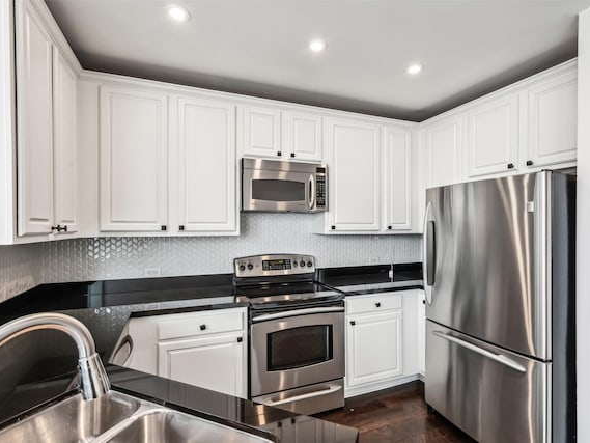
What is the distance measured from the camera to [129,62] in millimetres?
2242

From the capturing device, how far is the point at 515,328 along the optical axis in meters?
1.78

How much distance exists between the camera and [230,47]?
2030 millimetres

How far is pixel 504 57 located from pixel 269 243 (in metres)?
2.18

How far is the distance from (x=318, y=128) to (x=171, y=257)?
1600 mm

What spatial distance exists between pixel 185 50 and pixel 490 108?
220 centimetres

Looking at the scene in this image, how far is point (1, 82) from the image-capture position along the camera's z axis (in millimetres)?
1187

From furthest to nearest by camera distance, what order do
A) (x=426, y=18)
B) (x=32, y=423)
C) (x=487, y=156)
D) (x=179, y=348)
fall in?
(x=487, y=156), (x=179, y=348), (x=426, y=18), (x=32, y=423)

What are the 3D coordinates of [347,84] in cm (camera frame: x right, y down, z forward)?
(42, -108, 257)

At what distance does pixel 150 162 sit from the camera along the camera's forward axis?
2.26 meters

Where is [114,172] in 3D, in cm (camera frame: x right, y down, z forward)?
(-121, -33, 218)

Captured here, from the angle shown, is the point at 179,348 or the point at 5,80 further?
the point at 179,348

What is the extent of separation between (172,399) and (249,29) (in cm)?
185

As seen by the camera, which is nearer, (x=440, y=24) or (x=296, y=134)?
(x=440, y=24)

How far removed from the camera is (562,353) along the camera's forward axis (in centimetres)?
168

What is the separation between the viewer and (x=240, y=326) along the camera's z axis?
2190mm

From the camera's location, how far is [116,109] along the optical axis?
2.18 m

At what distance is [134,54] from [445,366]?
9.78ft

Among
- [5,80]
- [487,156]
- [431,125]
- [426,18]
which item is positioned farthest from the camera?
[431,125]

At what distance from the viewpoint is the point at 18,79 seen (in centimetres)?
125

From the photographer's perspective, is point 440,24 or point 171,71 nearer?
point 440,24

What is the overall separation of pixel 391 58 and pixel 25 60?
197 cm

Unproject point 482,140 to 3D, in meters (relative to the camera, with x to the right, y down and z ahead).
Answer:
(1.44, -0.62, 2.50)
